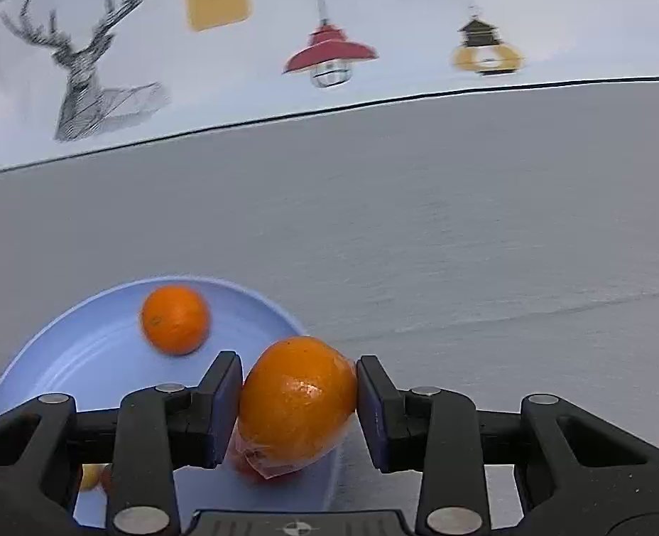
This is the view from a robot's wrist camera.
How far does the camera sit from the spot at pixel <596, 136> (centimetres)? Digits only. 34.5
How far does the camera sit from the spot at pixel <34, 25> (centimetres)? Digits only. 47.8
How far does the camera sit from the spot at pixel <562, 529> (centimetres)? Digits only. 5.5
